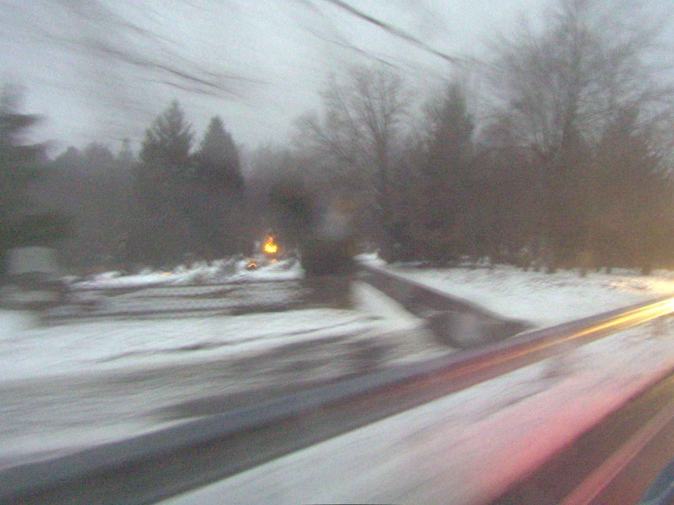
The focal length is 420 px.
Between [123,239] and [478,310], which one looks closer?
[478,310]

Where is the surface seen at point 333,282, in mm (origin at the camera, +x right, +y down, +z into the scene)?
(-83, 832, 12248)

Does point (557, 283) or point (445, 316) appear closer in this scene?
point (445, 316)

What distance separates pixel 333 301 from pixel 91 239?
43.4 m

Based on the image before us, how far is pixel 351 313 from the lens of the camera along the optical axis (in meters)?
12.0

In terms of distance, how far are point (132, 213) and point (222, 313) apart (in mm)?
42279

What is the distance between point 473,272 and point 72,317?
771 inches

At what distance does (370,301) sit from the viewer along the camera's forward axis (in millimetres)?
14010

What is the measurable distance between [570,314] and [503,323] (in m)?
3.38

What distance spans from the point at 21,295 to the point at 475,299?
13.4 metres

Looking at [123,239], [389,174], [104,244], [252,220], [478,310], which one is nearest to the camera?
[478,310]

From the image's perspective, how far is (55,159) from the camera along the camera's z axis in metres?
4.75

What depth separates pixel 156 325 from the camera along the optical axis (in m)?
11.1

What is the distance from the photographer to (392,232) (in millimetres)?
34185

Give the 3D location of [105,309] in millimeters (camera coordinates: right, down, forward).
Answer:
(-5989, 1430, 11097)

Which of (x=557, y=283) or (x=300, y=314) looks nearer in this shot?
(x=300, y=314)

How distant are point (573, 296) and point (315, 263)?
31.6 ft

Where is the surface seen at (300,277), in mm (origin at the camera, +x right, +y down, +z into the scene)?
(-1032, 696, 11958)

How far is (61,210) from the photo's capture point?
1806cm

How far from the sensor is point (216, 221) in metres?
74.3

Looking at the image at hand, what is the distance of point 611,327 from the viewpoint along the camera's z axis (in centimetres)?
1035

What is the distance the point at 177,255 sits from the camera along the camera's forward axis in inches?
2175

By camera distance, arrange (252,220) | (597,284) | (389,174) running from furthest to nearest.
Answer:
(252,220) > (389,174) > (597,284)
